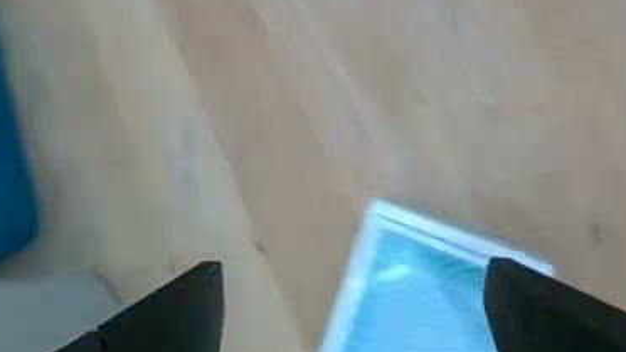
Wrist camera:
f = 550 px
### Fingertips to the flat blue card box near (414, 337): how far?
3.7in

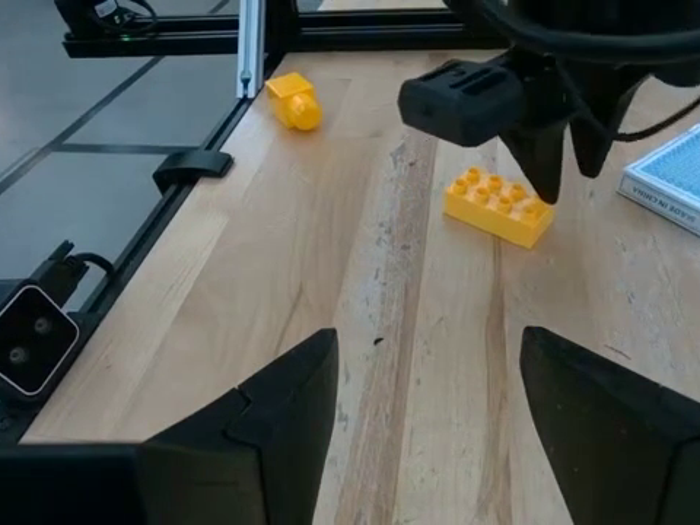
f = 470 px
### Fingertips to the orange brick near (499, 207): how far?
7.8in

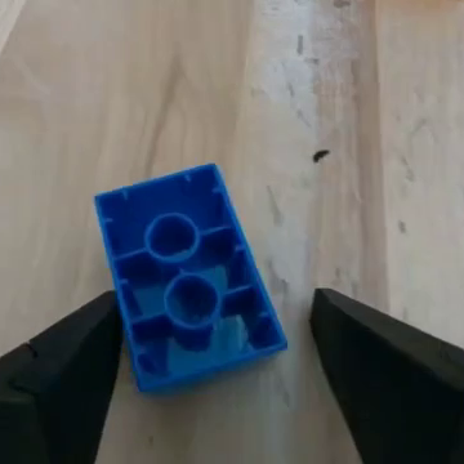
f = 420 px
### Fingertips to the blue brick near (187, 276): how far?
0.8in

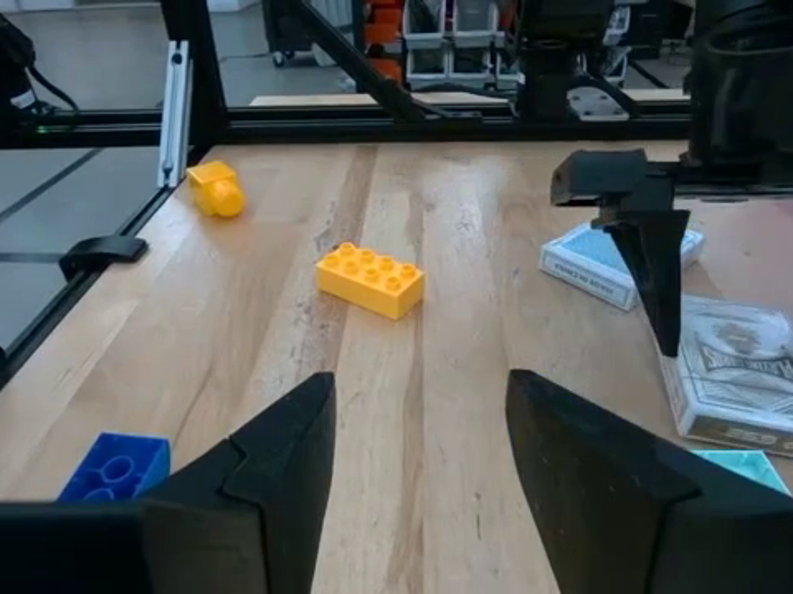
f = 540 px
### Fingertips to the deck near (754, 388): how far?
8.5in

